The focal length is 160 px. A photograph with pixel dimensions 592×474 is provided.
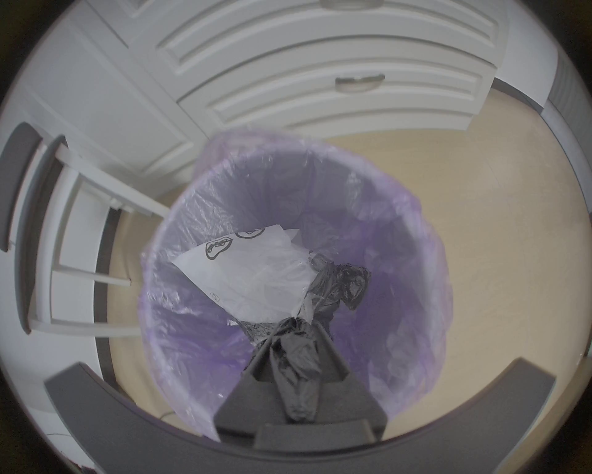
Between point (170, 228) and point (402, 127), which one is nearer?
point (170, 228)

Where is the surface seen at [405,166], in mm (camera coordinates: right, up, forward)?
(271, 177, 330)

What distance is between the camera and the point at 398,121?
335mm

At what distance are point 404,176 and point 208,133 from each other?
0.51 m

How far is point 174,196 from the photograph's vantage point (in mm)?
537

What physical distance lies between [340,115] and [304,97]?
10.4cm

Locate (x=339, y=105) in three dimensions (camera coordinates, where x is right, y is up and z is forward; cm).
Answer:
(10.2, 31.4, 30.8)

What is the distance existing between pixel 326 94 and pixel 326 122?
0.263 feet

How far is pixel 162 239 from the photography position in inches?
4.97

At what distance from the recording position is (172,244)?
0.439ft

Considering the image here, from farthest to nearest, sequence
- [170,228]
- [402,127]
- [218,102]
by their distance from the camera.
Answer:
1. [402,127]
2. [218,102]
3. [170,228]

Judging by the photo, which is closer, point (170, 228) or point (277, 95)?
point (170, 228)

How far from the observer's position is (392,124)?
1.141 ft

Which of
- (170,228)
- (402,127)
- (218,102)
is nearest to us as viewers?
(170,228)

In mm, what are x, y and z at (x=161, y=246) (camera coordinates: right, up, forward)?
(-131, -8, 126)

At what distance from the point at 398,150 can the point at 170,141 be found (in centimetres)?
63.0

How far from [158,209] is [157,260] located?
292mm

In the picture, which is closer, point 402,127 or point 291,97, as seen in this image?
point 291,97

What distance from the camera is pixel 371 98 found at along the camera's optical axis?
27.9 cm

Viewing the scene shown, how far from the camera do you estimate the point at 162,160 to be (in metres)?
0.40

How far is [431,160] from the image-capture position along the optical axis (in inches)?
12.35

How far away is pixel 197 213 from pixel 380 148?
0.44 m

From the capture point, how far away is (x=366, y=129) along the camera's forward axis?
0.38m
